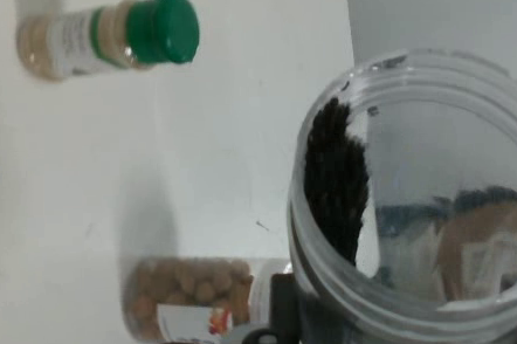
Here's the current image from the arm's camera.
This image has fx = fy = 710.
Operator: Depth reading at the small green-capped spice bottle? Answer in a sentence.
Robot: In this image, the depth of the small green-capped spice bottle is roughly 37cm.
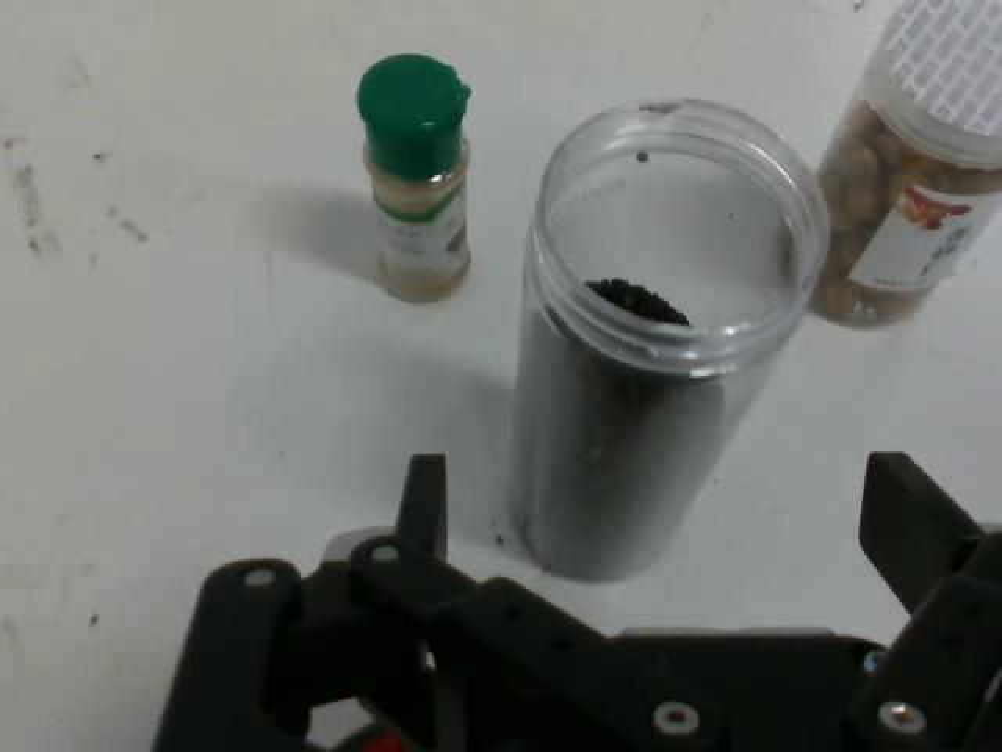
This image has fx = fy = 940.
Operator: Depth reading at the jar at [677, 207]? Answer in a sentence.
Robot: In this image, the depth of the jar at [677, 207] is roughly 21cm.
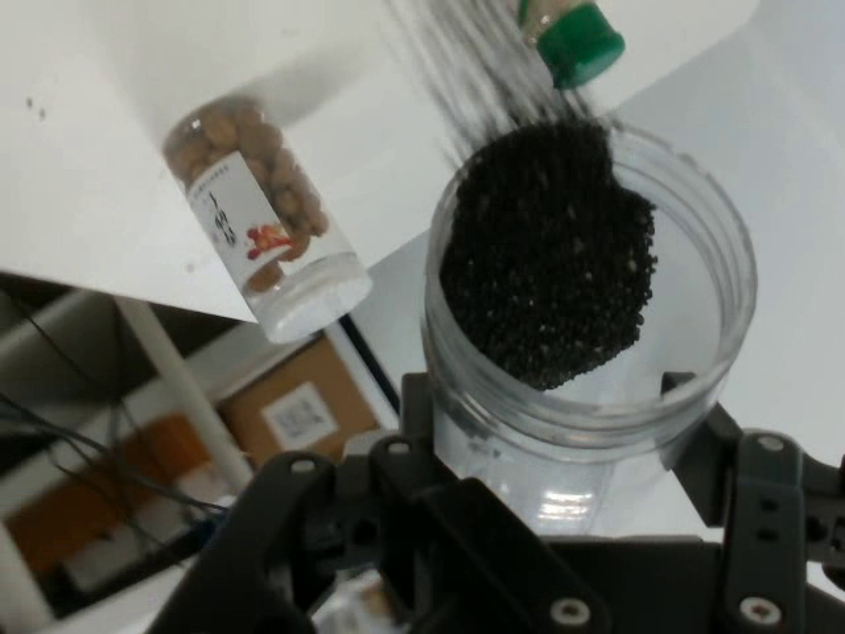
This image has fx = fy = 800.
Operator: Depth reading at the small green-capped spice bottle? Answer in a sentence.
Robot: In this image, the depth of the small green-capped spice bottle is roughly 36cm.
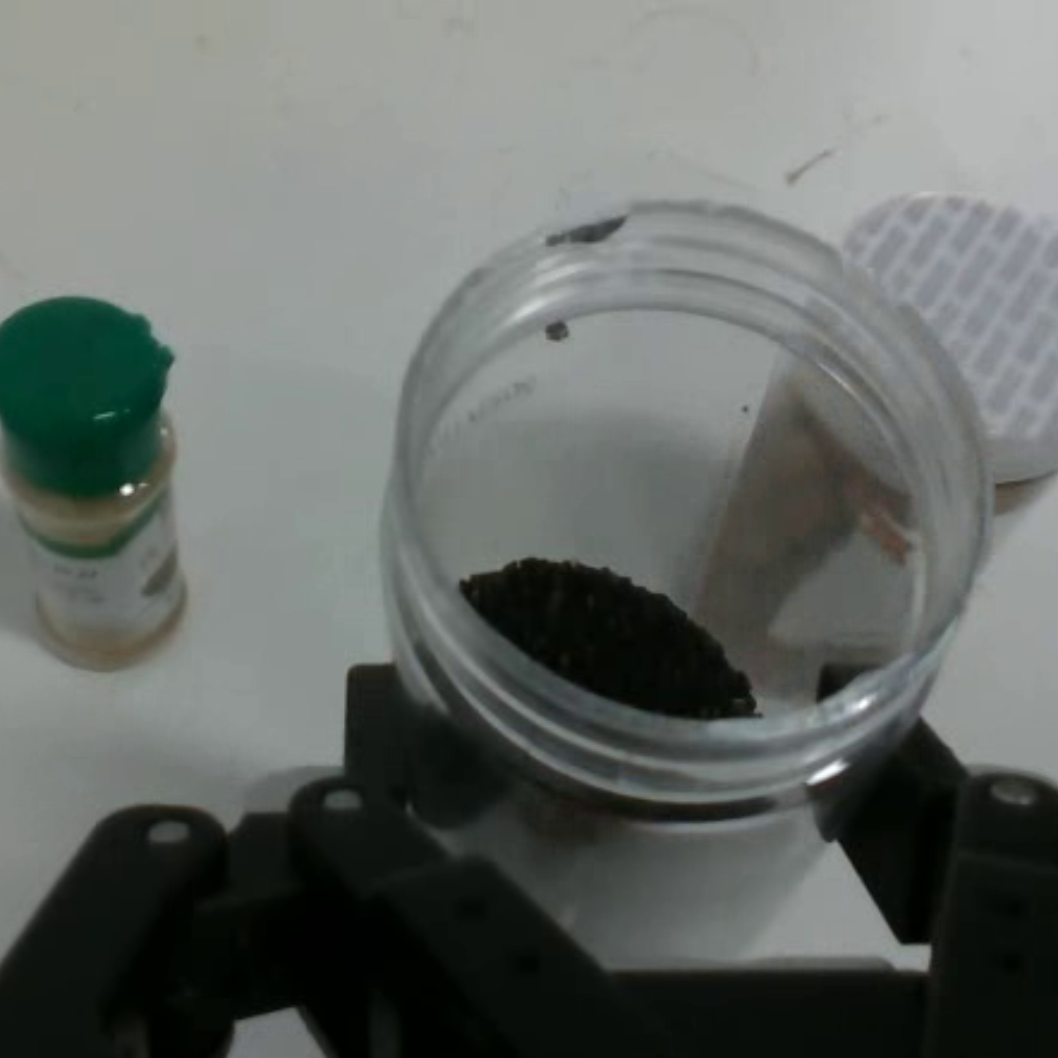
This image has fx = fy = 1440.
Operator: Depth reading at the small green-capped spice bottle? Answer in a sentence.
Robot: In this image, the depth of the small green-capped spice bottle is roughly 29cm.
